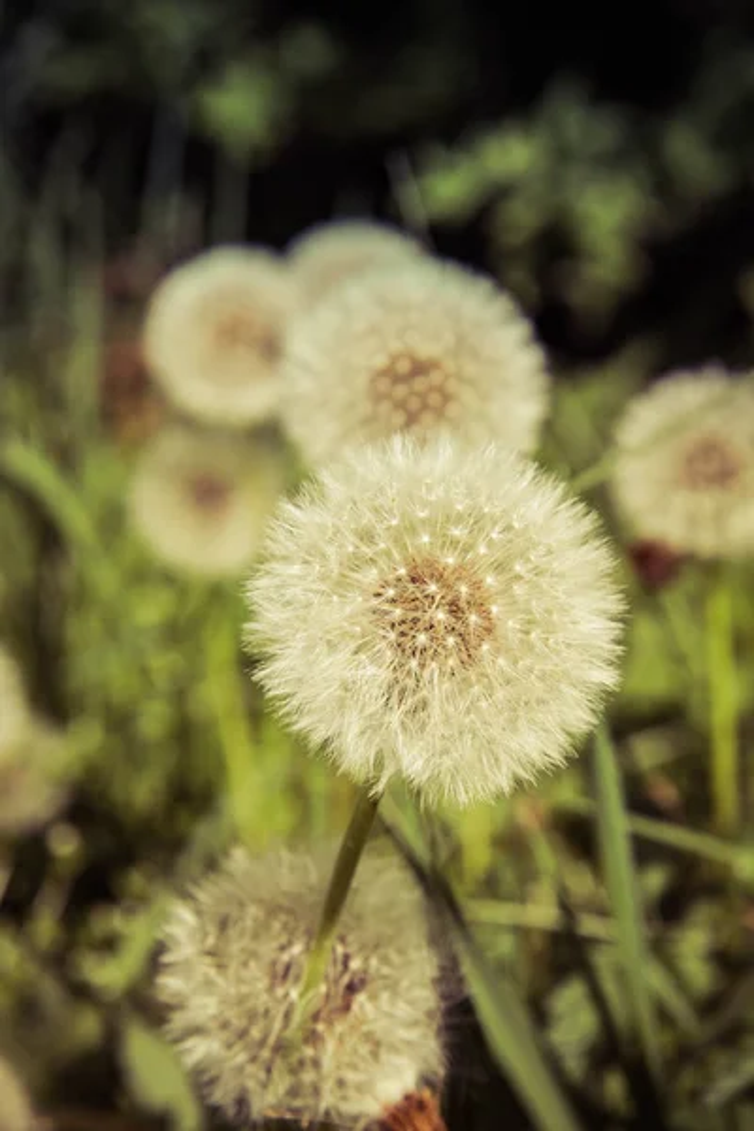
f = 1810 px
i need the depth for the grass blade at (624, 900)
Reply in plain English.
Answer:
About 0.269 m from the camera.
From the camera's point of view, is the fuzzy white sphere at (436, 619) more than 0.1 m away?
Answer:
yes
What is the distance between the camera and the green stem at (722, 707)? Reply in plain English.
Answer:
0.358 m from the camera.
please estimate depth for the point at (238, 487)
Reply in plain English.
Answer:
Estimated at 0.432 m.
